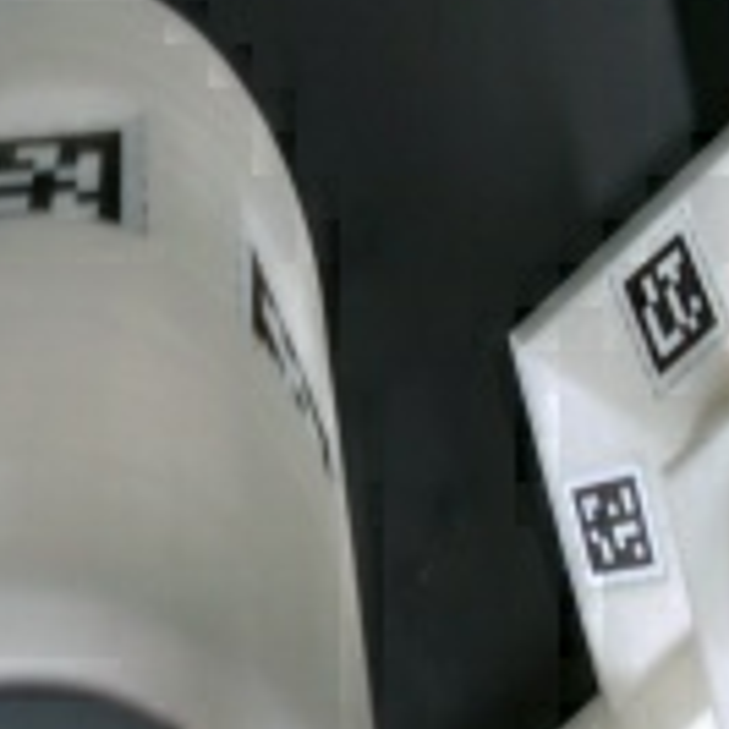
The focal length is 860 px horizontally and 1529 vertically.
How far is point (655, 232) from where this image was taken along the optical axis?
0.912 ft

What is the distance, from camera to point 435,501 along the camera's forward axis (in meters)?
0.291

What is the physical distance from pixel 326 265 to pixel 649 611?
0.125 metres

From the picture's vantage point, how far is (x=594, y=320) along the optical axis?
0.905ft

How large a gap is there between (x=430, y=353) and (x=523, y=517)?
0.158ft

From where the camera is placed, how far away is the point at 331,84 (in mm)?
262

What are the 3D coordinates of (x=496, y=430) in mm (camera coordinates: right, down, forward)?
(44, 12, 291)

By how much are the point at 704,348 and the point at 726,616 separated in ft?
0.166

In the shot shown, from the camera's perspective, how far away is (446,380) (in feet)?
0.933

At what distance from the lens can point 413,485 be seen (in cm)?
28.8

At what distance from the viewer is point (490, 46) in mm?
270

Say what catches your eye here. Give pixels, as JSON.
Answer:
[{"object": "shade", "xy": [41, 375]}]

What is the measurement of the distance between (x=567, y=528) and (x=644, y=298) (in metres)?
0.049

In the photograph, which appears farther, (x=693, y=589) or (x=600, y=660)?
(x=600, y=660)

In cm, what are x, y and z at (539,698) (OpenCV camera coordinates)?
(6.2, 6.7, 31.1)

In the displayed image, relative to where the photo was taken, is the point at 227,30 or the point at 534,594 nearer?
the point at 227,30

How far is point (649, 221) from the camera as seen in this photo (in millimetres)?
280

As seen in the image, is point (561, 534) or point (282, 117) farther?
point (561, 534)
